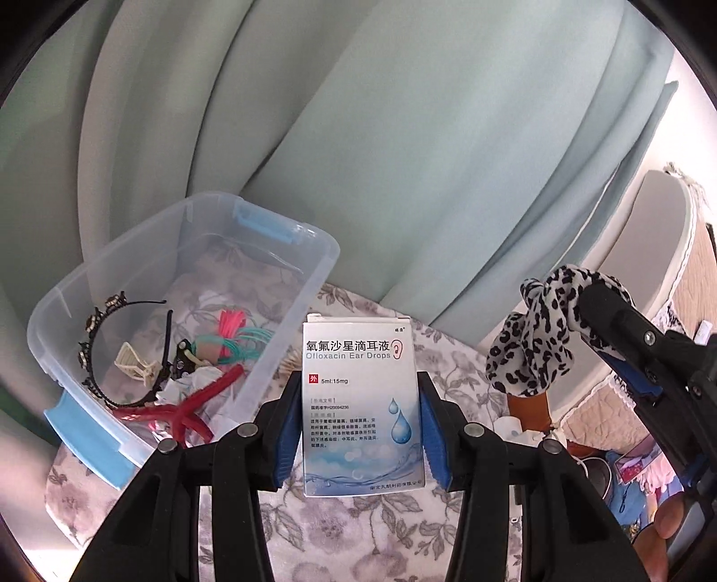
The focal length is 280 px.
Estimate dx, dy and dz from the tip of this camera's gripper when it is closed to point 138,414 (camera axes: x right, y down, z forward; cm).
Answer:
(-16.6, 4.7, 1.7)

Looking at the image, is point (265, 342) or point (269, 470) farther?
point (265, 342)

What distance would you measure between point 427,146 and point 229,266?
32.4cm

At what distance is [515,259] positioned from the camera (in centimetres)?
37.3

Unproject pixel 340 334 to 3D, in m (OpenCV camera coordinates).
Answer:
(-0.006, 0.011, 0.109)

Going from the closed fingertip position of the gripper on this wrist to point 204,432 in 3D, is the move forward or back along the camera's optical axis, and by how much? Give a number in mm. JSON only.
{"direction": "forward", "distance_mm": 40}

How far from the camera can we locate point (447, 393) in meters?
0.431

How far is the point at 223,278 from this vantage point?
16.45 inches

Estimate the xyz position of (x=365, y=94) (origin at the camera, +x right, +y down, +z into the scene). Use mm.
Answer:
(10, -247, 248)

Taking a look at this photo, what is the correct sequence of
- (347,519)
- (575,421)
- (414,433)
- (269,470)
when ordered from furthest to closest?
1. (575,421)
2. (347,519)
3. (414,433)
4. (269,470)

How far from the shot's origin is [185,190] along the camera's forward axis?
30.7 cm

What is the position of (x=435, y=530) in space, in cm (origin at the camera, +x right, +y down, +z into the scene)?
(10.0, 28.2, 25.0)

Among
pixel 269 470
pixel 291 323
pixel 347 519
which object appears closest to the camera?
pixel 269 470

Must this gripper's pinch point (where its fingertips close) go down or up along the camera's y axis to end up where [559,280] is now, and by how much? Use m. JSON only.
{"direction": "up", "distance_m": 0.046}

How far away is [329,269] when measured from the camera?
0.910 ft

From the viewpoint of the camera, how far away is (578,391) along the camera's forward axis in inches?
12.54

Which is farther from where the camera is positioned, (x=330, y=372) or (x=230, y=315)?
(x=230, y=315)

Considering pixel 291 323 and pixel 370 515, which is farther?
pixel 370 515

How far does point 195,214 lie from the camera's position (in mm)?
293

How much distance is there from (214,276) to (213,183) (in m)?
0.154

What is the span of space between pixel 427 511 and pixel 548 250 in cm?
41.7

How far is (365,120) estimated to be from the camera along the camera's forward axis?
0.899ft

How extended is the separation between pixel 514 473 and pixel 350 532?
26.4 centimetres

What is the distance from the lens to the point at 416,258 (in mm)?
420

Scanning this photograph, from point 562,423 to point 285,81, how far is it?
660mm

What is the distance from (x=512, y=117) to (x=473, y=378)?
0.449 meters

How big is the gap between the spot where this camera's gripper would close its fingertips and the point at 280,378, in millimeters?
240
